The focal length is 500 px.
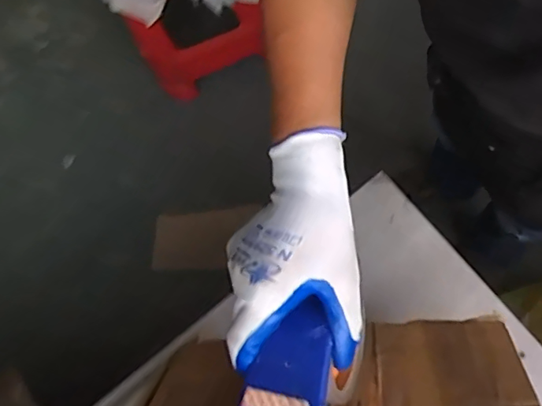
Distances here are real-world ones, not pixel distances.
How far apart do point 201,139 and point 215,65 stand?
225 millimetres

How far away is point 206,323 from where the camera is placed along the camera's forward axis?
0.687 metres

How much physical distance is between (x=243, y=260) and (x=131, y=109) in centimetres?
152.1

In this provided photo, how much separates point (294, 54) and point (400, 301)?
1.223 ft

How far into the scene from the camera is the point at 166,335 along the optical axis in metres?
1.528

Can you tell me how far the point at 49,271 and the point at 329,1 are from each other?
1461 mm

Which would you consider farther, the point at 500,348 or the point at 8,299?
the point at 8,299

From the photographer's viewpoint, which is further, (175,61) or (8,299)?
(8,299)

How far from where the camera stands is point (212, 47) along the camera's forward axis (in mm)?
1450

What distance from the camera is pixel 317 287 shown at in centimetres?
35.4

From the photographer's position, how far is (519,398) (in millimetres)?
383

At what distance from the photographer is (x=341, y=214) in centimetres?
37.2

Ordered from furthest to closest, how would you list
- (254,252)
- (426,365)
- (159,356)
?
(159,356)
(426,365)
(254,252)

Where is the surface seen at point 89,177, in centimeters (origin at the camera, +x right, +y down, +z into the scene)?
(-54.2, -9.3, 173.1)

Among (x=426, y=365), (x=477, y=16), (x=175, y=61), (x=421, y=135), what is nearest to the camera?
(x=477, y=16)

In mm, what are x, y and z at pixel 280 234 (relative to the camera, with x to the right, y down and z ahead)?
(10, 21, 364)

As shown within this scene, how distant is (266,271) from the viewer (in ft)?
1.155

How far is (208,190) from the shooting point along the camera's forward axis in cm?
148.2

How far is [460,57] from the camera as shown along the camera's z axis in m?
0.358

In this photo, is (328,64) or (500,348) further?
(500,348)

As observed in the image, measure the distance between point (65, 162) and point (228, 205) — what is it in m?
0.546

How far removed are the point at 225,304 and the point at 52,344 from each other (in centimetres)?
100.3

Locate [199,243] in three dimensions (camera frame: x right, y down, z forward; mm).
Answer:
(-180, 104, 1486)
